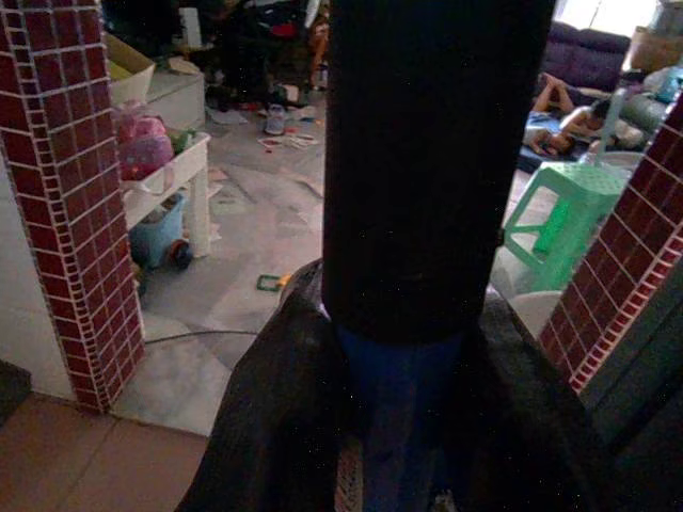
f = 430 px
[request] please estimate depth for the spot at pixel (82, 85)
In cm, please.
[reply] roughly 64.5 cm
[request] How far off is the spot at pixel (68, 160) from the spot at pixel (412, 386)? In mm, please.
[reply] roughly 731 mm
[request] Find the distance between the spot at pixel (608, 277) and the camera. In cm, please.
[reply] roughly 72.8 cm
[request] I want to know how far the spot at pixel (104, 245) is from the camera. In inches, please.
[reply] roughly 31.1 in
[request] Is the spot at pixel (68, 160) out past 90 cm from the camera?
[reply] no
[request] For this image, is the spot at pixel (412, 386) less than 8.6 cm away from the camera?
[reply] yes
